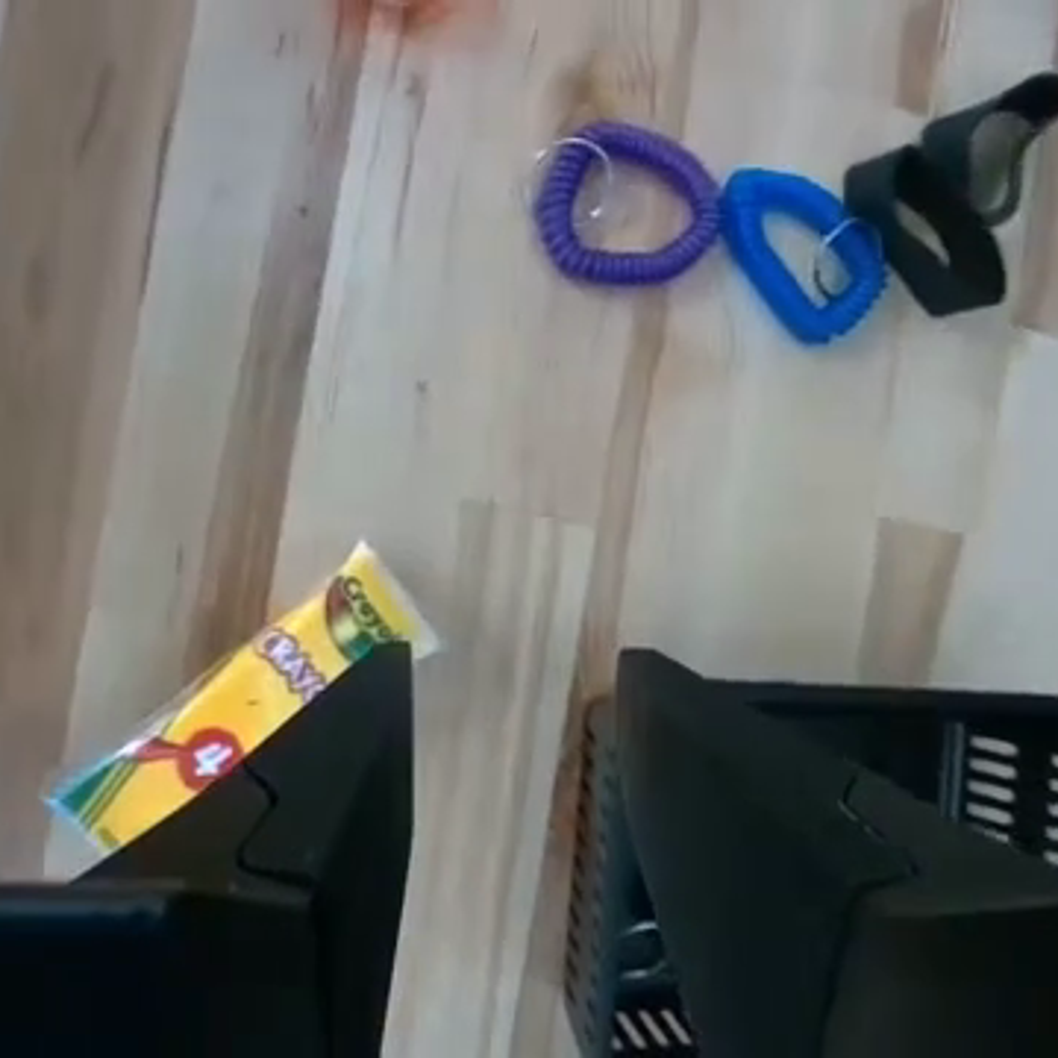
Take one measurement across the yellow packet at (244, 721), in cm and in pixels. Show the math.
Physical size ≈ 9.3 cm
Endpoints: (98, 841), (405, 590)
Size in pixels = √((405 - 98)² + (841 - 590)²) = 397 px
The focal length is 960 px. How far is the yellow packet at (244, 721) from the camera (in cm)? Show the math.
Distance = focal length × physical size / size in pixels = 960 × 9.3 / 397 = 22.5 cm
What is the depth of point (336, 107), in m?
0.25
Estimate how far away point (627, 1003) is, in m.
0.27
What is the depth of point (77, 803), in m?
0.22
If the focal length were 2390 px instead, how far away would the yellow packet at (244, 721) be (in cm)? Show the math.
Distance = focal length × physical size / size in pixels = 2390 × 9.3 / 397 = 56.0 cm
